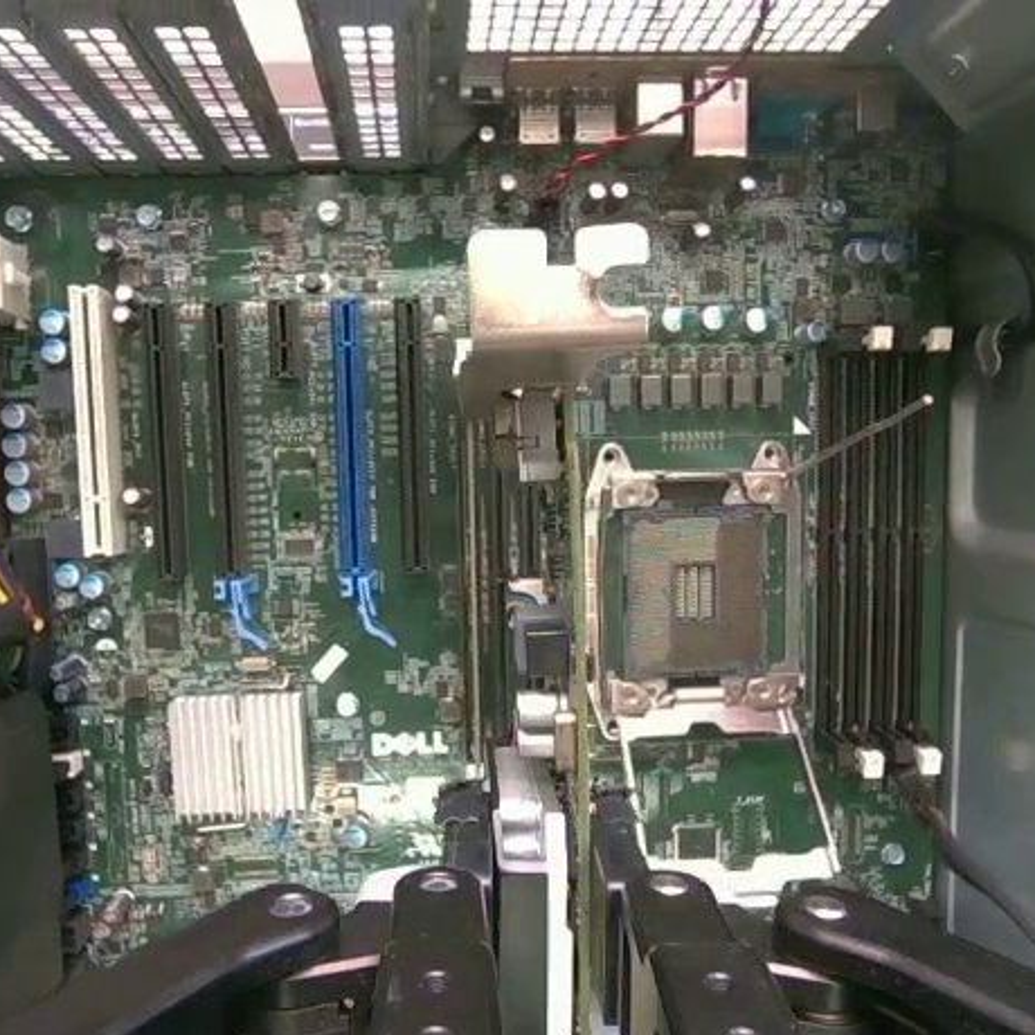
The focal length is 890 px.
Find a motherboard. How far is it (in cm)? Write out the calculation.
Pixel: (345, 574)
Endpoints: (52, 557), (942, 492)
Size in pixels = sqrt((942 - 52)^2 + (557 - 492)^2) = 892 px
True size ≈ 30.7 cm
Distance = focal length * true size / size in pixels = 890 * 30.7 / 892 = 30.6 cm
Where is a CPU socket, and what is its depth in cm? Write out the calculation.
Pixel: (691, 552)
Endpoints: (692, 472), (695, 724)
Size in pixels = sqrt((695 - 692)^2 + (724 - 472)^2) = 252 px
True size ≈ 8.6 cm
Distance = focal length * true size / size in pixels = 890 * 8.6 / 252 = 30.4 cm
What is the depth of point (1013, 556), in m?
0.280
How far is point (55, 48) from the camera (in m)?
0.201
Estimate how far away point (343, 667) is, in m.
0.304
